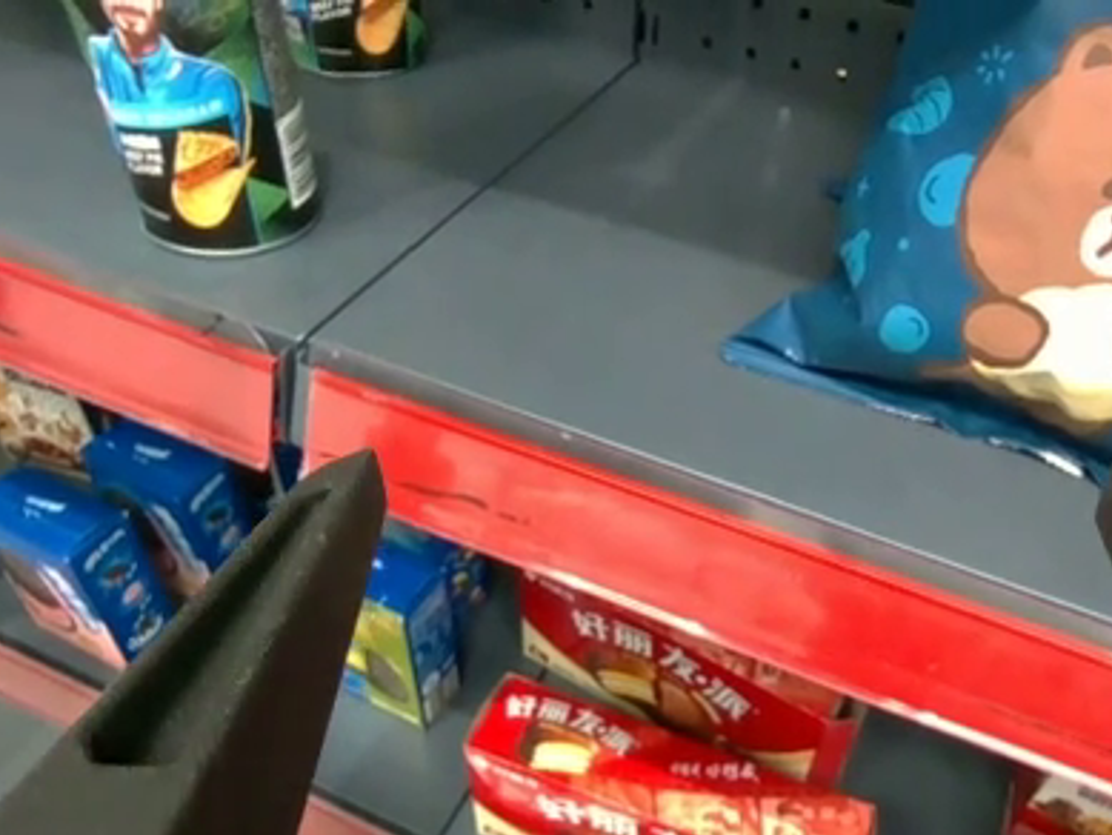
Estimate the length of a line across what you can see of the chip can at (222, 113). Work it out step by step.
Actual span ≈ 6.2 cm
Opposite edges: (112, 136), (300, 97)
Apparent span = √((300 - 112)² + (136 - 97)²) = 192 px
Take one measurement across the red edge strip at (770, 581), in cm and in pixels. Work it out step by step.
Actual span ≈ 3.8 cm
Opposite edges: (745, 649), (787, 536)
Apparent span = √((787 - 745)² + (649 - 536)²) = 121 px
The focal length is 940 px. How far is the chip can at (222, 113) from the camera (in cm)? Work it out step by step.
Distance from the camera = focal length × actual span / apparent span = 940 × 6.2 / 192 = 30.4 cm
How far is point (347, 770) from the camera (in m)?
0.642
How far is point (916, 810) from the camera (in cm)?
63.5
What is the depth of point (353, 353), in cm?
31.4
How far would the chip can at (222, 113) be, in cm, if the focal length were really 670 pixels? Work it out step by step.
Distance from the camera = focal length × actual span / apparent span = 670 × 6.2 / 192 = 21.6 cm
